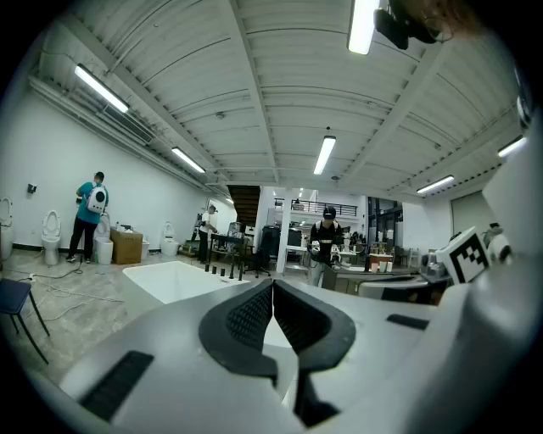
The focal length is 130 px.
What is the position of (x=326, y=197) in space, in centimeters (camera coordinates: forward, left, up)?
(585.7, -260.9, 93.6)

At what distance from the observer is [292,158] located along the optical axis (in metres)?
2.949

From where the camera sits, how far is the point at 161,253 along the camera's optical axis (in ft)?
10.525

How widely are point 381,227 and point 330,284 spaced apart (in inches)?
241.93

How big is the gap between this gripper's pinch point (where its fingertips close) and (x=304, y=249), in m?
3.581

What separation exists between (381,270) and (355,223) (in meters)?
5.176

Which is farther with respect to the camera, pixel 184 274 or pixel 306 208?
pixel 306 208

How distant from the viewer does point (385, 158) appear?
2124 mm

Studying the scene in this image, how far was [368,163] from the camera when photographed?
248.8 cm

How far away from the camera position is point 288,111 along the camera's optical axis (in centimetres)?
163.8

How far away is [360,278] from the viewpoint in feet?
3.930

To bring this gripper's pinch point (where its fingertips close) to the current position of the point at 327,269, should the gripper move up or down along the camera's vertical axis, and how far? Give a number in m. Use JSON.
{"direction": "down", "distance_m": 0.623}

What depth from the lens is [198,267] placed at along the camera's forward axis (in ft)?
9.820

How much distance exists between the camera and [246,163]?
3424mm

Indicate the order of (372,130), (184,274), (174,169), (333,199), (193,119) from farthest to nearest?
1. (333,199)
2. (174,169)
3. (193,119)
4. (372,130)
5. (184,274)

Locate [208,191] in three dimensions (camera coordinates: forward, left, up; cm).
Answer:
(504.8, 268.7, 111.2)

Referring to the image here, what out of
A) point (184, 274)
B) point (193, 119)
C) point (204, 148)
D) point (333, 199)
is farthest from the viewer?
point (333, 199)

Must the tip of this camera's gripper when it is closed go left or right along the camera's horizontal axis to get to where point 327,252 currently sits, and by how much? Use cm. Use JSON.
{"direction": "right", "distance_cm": 78.5}

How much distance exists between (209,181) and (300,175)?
11.185 feet

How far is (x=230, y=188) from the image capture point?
194.01 inches

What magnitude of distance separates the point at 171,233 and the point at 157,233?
0.487 m

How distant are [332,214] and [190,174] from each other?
483.8cm

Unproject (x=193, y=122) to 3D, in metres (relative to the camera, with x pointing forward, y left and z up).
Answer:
(1.890, 1.504, 1.816)

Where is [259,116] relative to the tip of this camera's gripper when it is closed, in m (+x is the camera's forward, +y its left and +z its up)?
(1.504, 0.196, 1.554)

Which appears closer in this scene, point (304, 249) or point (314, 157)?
point (314, 157)

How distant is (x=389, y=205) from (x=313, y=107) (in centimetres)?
604.5

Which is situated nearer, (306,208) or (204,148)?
(204,148)
